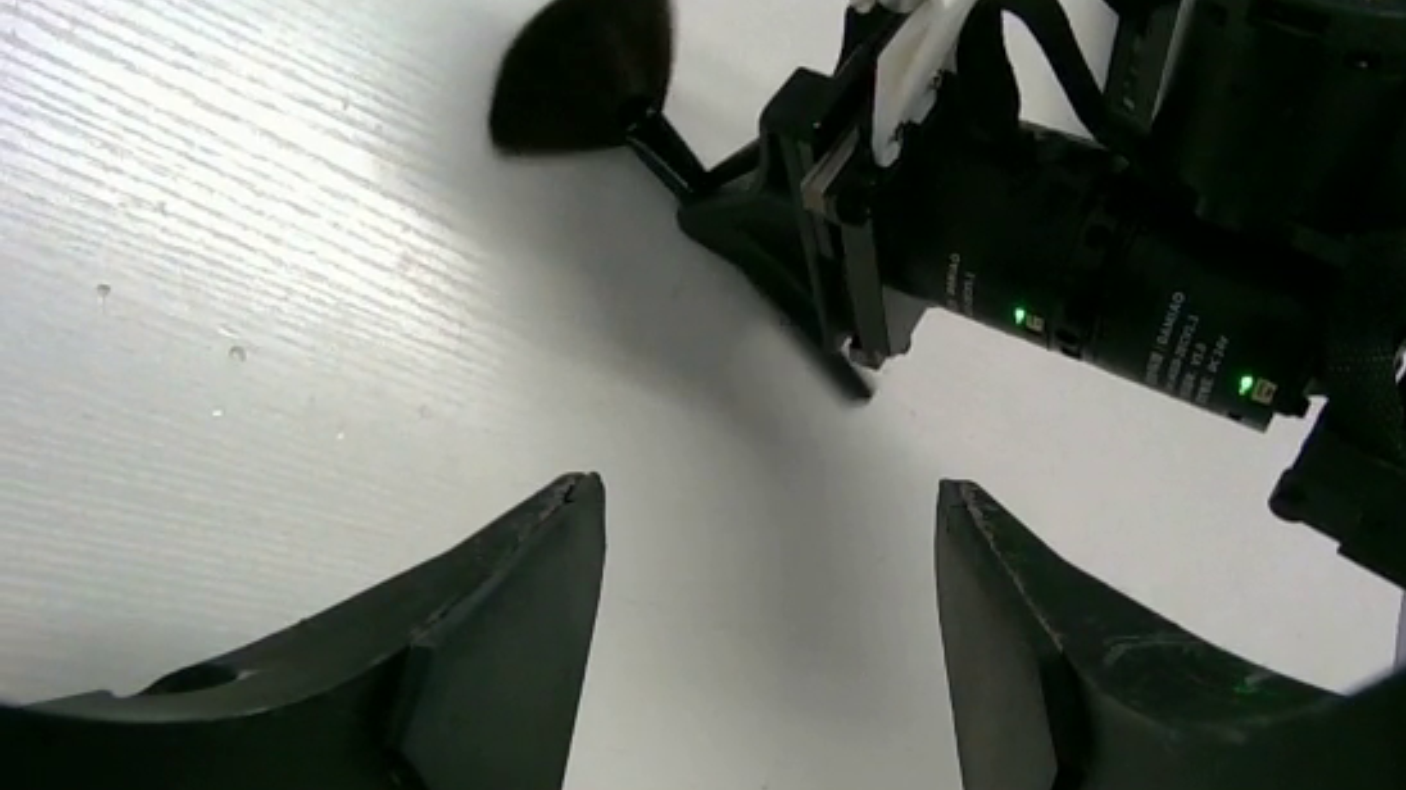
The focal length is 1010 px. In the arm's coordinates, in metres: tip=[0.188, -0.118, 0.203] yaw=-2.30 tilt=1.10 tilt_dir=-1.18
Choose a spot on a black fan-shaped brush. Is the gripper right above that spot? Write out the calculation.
Black fan-shaped brush: pixel (583, 75)
Going straight down, the gripper lands at: (366, 464)
Error right in the picture ≈ 0.062 m
Error up in the picture ≈ 0.128 m
Picture right, in the arm's axes = (cos(yaw), sin(yaw)) = (cos(-2.30), sin(-2.30)) = (-0.666, -0.746)
Picture up, in the arm's axes = (-sin(yaw), cos(yaw)) = (0.746, -0.666)
Move = error right × picture right + error up × picture up = 0.062 × (-0.666, -0.746) + 0.128 × (0.746, -0.666) = (0.054, -0.132) m
Target = tip + move = (0.188, -0.118) + (0.054, -0.132) = (0.242, -0.250) m
Distance to move = √(0.054² + (-0.132)²) = 0.143 m
Lined up (within 0.02 m)? 0.143 ≥ 0.02, so no
